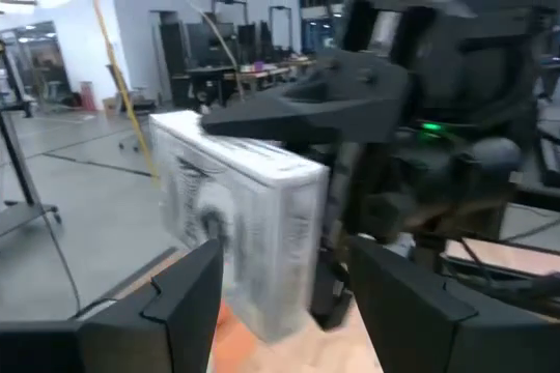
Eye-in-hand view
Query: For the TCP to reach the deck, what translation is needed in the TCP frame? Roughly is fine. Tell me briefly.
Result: Travel 1 cm to the left, 0 cm up and 1 cm forward.
